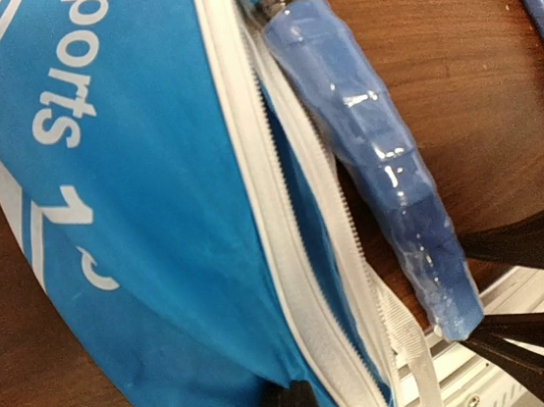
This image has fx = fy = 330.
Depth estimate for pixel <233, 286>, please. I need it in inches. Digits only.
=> 3.4
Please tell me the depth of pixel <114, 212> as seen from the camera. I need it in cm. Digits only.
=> 7.8
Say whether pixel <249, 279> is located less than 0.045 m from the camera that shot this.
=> no
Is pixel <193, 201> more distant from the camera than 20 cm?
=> no
